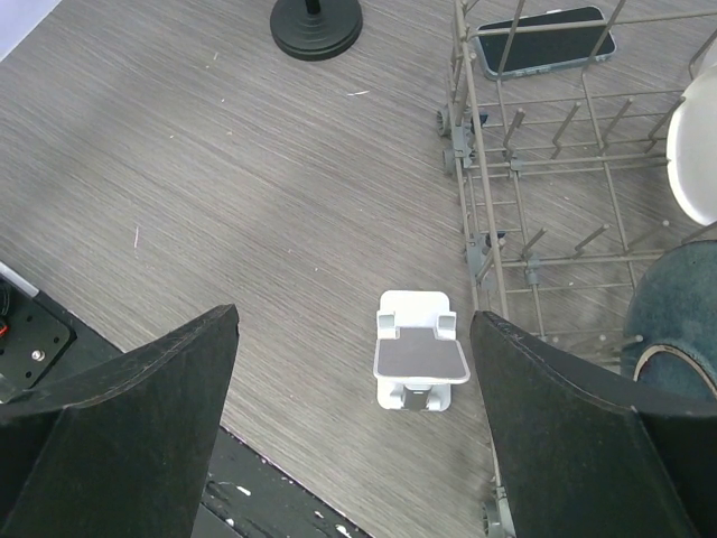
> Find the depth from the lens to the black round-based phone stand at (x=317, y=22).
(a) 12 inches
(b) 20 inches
b
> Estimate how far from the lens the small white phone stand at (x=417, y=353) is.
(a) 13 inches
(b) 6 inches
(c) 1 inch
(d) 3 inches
a
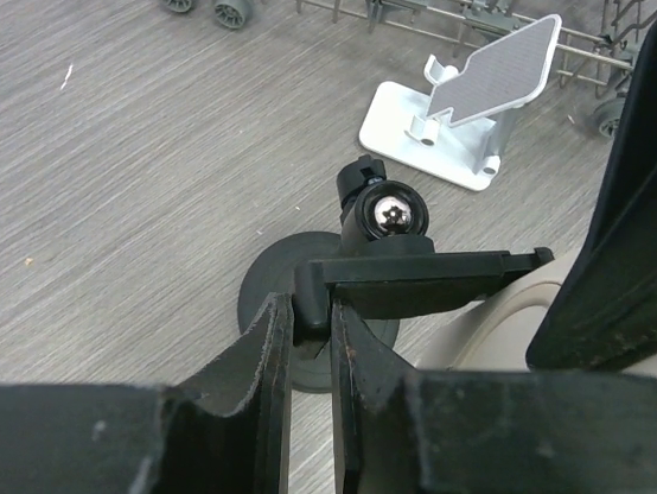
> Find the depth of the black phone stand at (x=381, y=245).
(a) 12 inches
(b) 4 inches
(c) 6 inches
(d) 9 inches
c
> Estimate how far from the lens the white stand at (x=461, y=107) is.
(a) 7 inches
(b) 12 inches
b
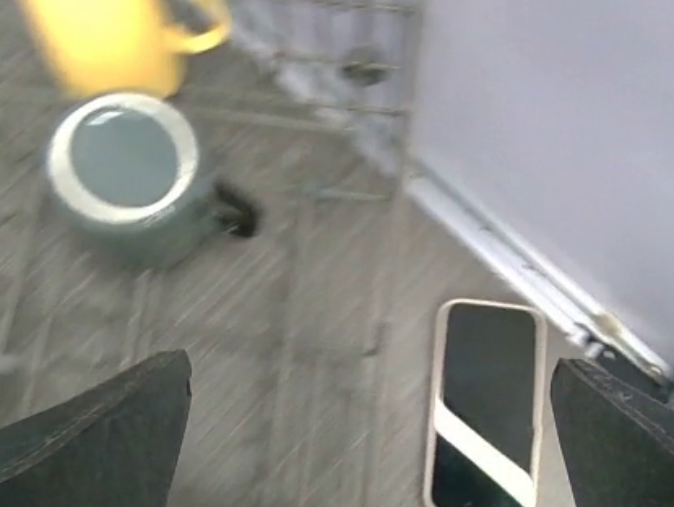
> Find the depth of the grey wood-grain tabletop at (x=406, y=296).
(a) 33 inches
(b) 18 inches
b
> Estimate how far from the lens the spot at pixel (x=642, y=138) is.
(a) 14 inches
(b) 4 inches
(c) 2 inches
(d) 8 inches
a
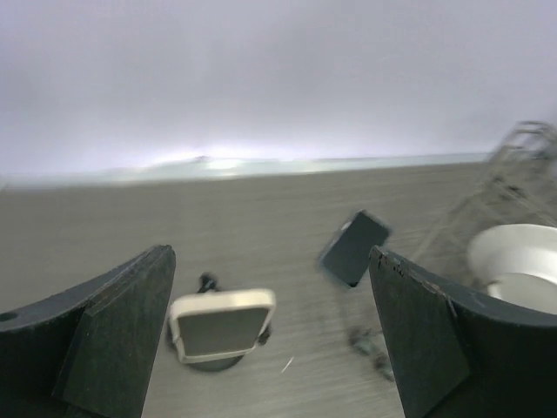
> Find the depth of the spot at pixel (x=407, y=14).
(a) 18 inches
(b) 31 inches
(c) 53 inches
a
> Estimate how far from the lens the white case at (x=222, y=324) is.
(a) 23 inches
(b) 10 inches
b
